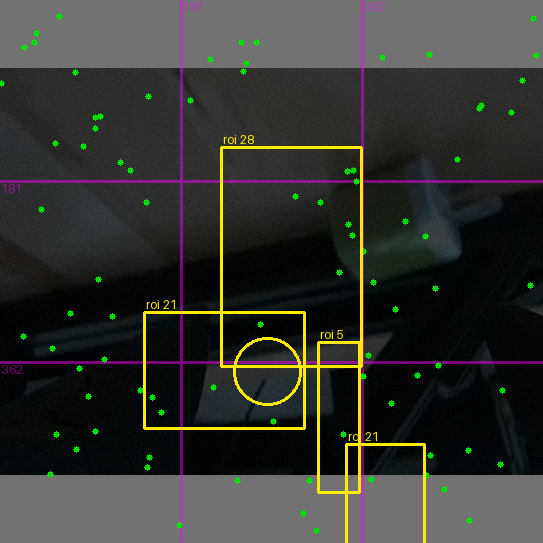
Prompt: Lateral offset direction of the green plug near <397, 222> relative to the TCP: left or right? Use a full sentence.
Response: Relative to the gripper, the green plug near <397, 222> is on the right.

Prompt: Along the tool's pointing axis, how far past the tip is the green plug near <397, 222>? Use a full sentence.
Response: The remaining forward travel before the fingers are even with the green plug near <397, 222> is 4.5 cm.

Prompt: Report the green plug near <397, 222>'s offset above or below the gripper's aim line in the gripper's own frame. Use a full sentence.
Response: The TCP, moving up or down in the tool frame to center on the green plug near <397, 222>, needs to go 1.2 cm up.

